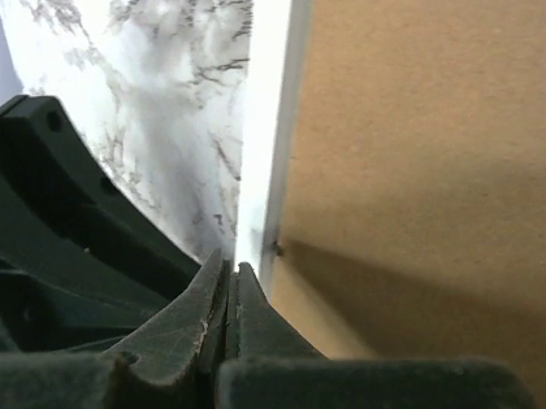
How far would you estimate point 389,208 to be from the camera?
112 millimetres

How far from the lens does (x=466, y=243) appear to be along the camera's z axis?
0.098 metres

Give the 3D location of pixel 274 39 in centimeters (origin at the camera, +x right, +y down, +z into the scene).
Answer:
(0.0, -3.9, 12.2)

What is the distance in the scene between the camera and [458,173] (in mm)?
94

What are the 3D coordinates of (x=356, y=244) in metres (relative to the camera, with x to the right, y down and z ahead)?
(0.021, 0.010, 0.126)

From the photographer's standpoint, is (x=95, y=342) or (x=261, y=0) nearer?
(x=261, y=0)

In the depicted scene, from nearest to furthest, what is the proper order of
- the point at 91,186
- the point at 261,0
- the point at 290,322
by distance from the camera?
the point at 261,0 → the point at 290,322 → the point at 91,186

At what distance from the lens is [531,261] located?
0.087 m

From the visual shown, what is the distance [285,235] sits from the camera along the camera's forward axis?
153 millimetres

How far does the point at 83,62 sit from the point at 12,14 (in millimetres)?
251

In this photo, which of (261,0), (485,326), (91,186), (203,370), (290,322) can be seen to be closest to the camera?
(203,370)

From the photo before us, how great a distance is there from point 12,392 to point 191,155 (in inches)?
7.62

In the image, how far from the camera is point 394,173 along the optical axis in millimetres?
108

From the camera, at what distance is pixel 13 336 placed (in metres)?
0.174

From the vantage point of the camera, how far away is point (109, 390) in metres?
0.036

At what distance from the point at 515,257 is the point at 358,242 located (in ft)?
0.136

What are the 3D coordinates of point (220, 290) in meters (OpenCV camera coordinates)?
(-0.012, 0.020, 0.118)

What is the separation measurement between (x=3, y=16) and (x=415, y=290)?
1.999 ft

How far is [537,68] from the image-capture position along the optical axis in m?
0.077

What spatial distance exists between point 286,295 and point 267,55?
0.076 metres

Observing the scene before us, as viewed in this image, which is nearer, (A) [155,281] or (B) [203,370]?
(B) [203,370]

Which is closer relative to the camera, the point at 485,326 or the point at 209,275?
the point at 485,326

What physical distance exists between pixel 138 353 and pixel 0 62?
67.9 centimetres
